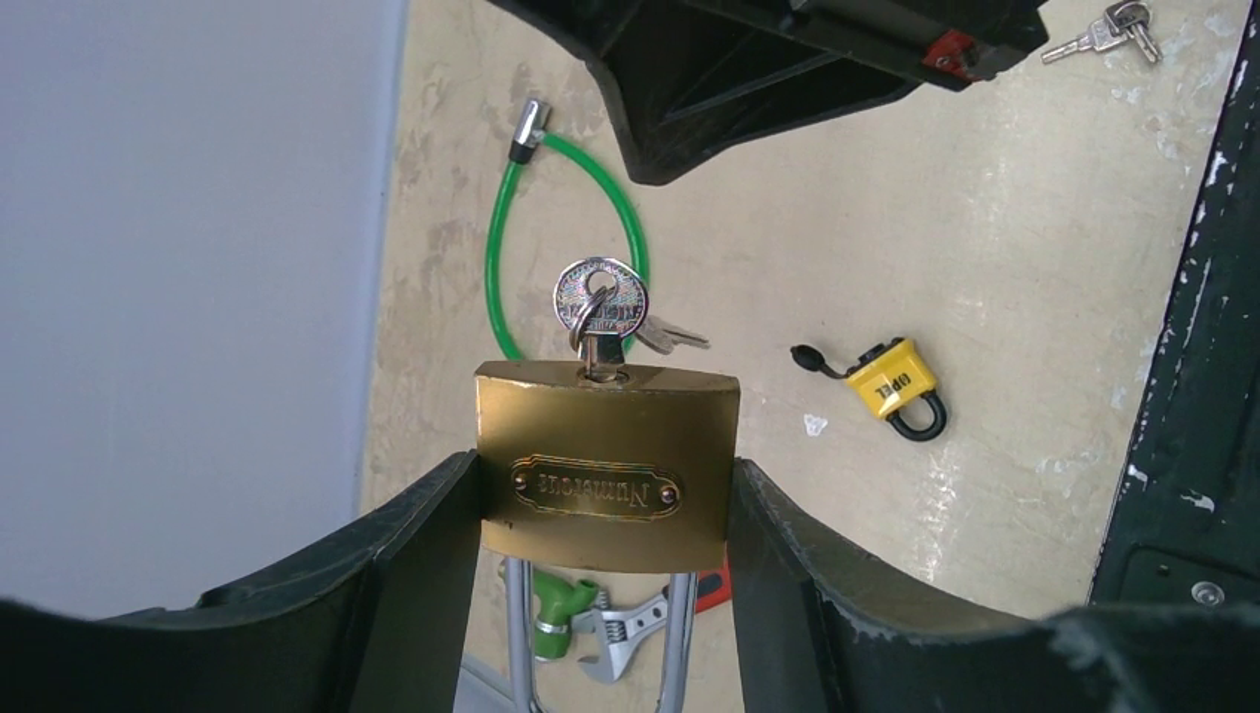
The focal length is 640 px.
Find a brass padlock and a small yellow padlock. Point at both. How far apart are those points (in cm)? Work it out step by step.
Brass padlock: pixel (605, 434), depth: about 13.3 cm
Small yellow padlock: pixel (890, 378), depth: about 40.3 cm
Gap across the image: about 16.6 cm
Depth gap = 40.3 - 13.3 = 27.0 cm
Distance = sqrt(gap across the image^2 + depth gap^2) = sqrt(16.6^2 + 27.0^2) = 31.7 cm
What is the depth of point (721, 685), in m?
0.508
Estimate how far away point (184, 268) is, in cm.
60.0
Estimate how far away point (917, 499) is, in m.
0.423
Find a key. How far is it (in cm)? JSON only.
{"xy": [1100, 37], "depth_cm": 35.9}
